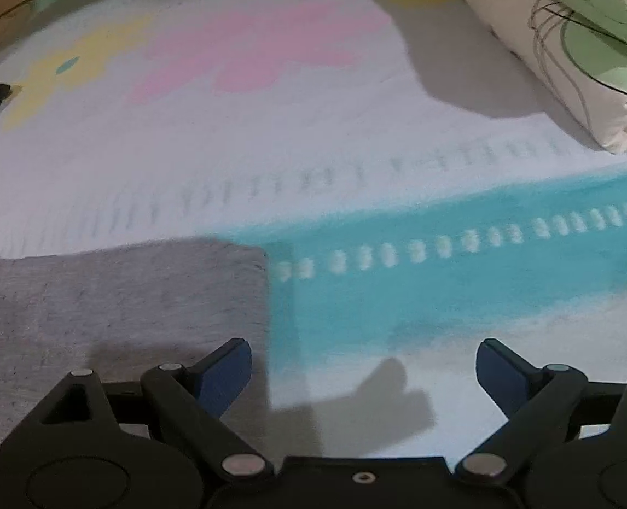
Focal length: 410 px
- depth to the point at (207, 123) (m): 0.345
- the point at (172, 327) z-depth (m): 0.234
- the point at (255, 395) vs the point at (176, 411) closest: point at (176, 411)
- front-most of the point at (510, 232), the point at (352, 425): point at (352, 425)
- the point at (405, 343) distance from viewpoint (m): 0.212
